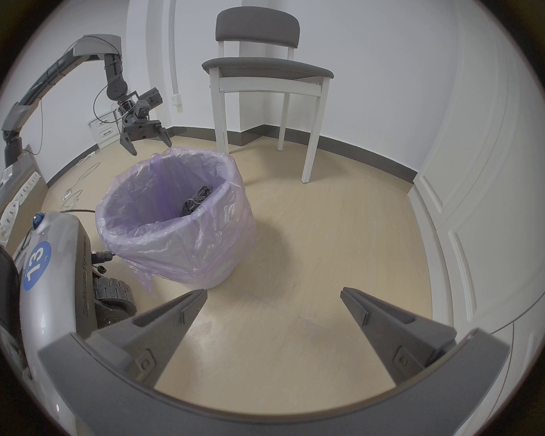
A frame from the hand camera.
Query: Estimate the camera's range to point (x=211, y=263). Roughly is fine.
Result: 15 cm
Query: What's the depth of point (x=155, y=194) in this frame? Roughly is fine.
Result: 25 cm
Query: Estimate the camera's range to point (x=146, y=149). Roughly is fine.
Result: 93 cm
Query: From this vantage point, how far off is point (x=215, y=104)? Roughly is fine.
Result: 34 cm
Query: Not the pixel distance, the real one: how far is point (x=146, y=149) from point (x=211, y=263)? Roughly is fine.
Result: 142 cm
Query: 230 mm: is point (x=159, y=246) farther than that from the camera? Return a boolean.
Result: False
